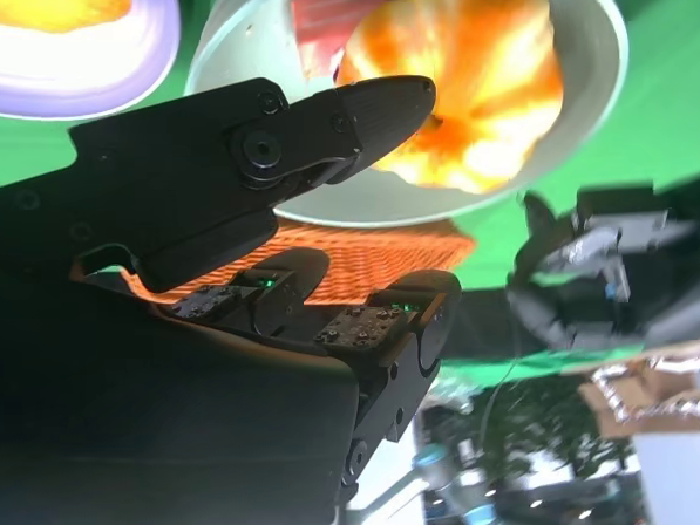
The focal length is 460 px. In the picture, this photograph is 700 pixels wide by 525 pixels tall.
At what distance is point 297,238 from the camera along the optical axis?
331 mm

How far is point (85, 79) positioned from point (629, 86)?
383mm

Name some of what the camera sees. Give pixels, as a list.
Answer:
- bread [483, 82]

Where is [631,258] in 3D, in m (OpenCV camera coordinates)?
(0.159, -0.002, 0.251)

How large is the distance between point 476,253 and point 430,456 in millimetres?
1135

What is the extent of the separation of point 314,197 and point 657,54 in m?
0.265

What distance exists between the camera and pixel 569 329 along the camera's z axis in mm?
275

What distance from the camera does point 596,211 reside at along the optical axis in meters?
0.234

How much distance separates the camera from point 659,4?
0.905 ft

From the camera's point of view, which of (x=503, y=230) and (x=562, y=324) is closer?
(x=562, y=324)

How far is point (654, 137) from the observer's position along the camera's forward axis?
41.0cm

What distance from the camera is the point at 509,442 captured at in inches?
146.00

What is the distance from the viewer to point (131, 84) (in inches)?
10.76

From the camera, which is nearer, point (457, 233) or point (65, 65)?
point (65, 65)

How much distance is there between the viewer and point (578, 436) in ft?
11.866

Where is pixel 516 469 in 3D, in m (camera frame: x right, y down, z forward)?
(1.372, 1.706, 3.678)

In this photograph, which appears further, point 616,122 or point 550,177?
point 550,177

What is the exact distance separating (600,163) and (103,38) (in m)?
0.432
